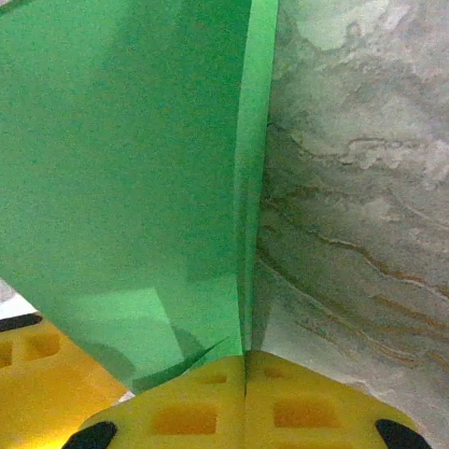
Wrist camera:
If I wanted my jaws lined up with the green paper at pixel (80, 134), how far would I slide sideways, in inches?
Left 1.3 in.

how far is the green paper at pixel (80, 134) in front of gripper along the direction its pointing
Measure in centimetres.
1.4 cm.

